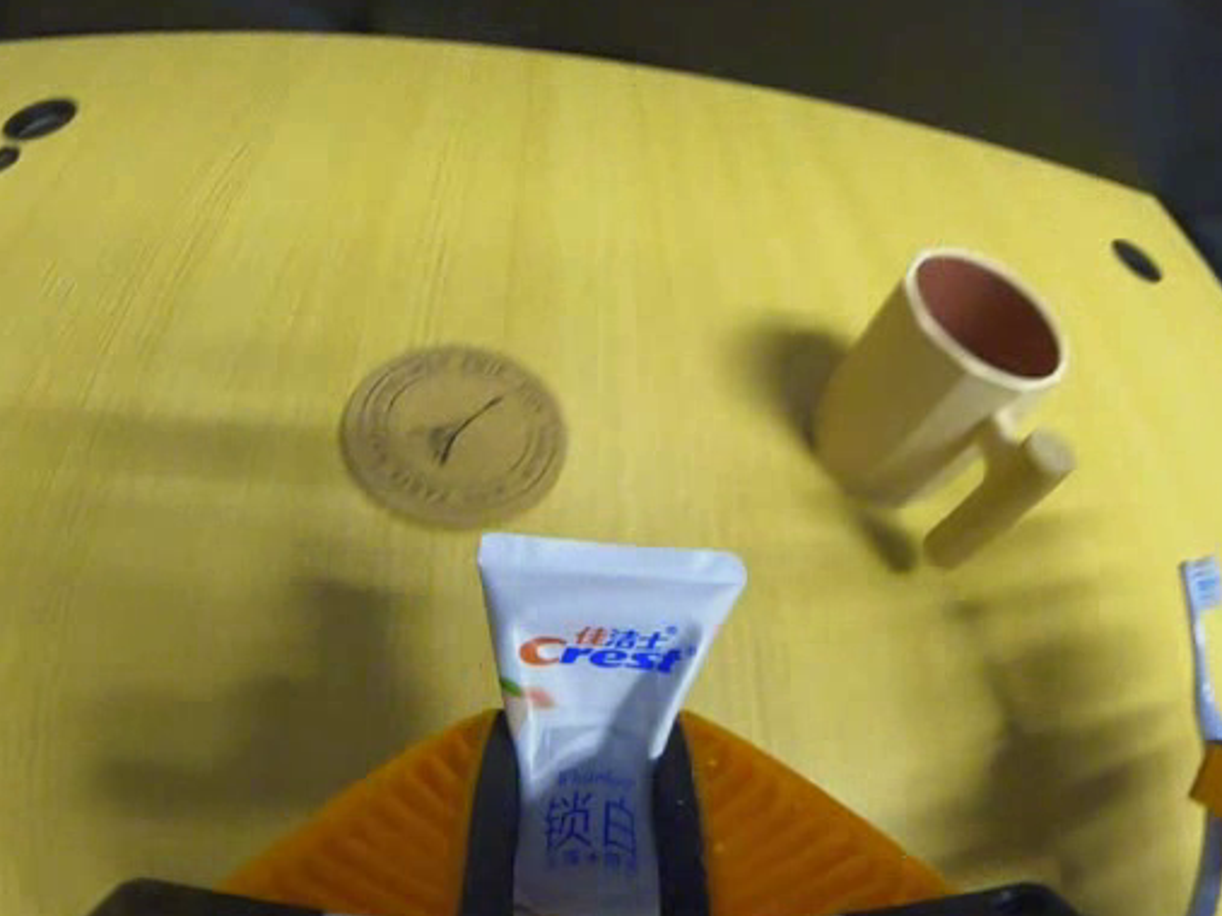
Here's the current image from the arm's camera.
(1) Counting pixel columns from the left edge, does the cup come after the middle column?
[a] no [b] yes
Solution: b
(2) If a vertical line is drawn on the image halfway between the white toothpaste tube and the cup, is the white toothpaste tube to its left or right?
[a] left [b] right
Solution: a
